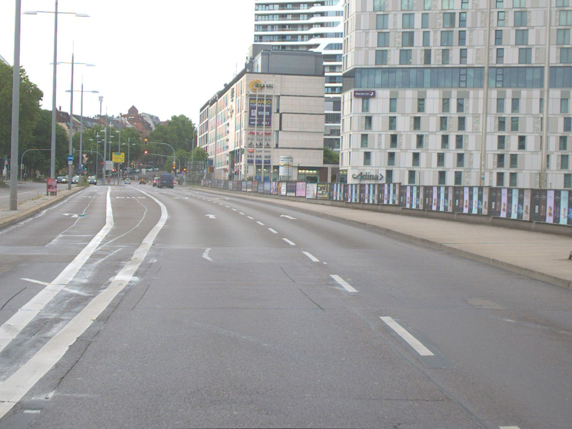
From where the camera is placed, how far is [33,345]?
10937mm

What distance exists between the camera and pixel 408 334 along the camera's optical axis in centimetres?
1206

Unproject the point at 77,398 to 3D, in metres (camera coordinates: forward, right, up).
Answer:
(8.43, -1.44, -1.26)

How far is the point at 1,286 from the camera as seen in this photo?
16.5 metres

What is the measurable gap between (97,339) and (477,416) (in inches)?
178

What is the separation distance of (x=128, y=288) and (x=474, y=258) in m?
9.22

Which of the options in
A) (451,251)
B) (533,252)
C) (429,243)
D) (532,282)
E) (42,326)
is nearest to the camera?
(42,326)

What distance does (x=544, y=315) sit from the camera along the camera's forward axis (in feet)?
45.2

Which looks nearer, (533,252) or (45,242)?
(533,252)

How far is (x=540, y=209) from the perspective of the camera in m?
33.6

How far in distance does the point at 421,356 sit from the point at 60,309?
201 inches

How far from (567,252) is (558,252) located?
16cm

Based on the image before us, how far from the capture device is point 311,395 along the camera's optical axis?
28.1 feet

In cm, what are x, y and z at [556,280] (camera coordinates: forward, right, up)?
(1876, 412, -100)

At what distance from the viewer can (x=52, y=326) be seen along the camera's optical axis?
12408mm

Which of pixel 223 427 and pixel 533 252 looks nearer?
pixel 223 427

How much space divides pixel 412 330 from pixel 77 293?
5.63 m

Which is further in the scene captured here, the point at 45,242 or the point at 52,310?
the point at 45,242

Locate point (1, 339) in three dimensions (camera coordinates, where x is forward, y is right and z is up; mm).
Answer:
(11415, -2661, -1160)

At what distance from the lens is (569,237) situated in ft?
97.1

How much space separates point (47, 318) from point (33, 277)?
505 cm

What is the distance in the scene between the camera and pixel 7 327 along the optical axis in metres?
12.1

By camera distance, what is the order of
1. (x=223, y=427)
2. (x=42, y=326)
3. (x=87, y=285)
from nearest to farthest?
1. (x=223, y=427)
2. (x=42, y=326)
3. (x=87, y=285)
